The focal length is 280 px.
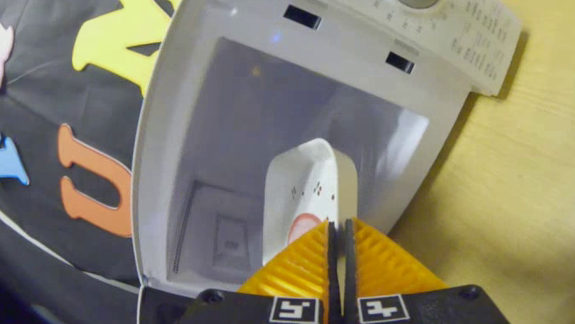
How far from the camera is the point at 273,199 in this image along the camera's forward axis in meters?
0.274

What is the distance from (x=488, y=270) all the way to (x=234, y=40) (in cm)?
26.5

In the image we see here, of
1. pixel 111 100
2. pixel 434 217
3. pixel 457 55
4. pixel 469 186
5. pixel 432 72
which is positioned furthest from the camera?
pixel 111 100

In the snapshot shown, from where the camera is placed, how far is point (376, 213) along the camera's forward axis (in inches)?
10.05

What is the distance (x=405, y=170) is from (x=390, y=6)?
0.164m

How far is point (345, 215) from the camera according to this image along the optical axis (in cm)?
14.9

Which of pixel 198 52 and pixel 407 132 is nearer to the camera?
pixel 198 52

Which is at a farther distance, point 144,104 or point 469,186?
point 469,186

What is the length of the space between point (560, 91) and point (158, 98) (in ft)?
0.954

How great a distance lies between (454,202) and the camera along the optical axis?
0.699 ft

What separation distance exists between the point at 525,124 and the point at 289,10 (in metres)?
0.204

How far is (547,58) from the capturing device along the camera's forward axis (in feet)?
0.410

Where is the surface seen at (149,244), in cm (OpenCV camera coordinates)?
(-13.3, 9.4, 22.3)

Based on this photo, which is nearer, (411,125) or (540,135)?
(540,135)

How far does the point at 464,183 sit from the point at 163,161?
249 mm

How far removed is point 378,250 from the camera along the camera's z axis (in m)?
0.113

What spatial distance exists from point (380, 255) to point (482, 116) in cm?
18.6

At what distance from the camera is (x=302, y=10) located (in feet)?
0.433

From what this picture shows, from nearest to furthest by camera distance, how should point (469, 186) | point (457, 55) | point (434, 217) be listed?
point (457, 55) < point (469, 186) < point (434, 217)

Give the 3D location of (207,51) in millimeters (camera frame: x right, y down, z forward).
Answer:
(-50, -71, 143)

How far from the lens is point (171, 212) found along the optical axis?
21.1 centimetres

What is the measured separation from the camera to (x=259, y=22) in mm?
135

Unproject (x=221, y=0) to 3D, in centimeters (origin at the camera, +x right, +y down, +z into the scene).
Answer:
(-4.2, -10.0, 12.3)
